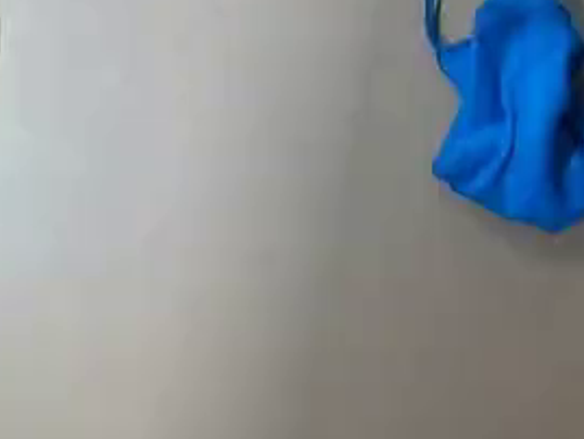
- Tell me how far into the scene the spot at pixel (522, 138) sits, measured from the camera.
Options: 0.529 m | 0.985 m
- 0.529 m
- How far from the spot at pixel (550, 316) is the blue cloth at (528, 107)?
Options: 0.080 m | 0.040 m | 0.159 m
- 0.159 m
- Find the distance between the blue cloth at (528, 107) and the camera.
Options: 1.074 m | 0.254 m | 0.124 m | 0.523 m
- 0.523 m
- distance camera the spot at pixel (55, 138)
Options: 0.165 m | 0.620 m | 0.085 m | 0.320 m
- 0.620 m
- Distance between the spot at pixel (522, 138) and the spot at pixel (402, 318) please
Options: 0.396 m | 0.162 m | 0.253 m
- 0.162 m
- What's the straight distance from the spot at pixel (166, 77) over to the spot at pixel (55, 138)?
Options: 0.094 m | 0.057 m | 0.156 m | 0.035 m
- 0.094 m
